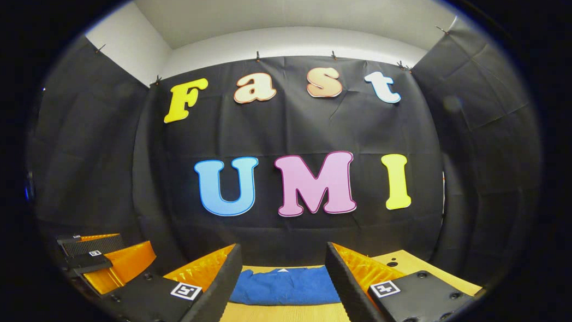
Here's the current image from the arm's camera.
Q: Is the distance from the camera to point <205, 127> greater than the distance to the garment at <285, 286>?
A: Yes
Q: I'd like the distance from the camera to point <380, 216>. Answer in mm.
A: 786 mm
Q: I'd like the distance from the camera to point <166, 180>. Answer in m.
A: 0.915 m
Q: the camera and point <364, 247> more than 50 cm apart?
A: Yes
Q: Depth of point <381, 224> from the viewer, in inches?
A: 30.5 in
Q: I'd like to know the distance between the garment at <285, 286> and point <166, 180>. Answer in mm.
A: 960 mm
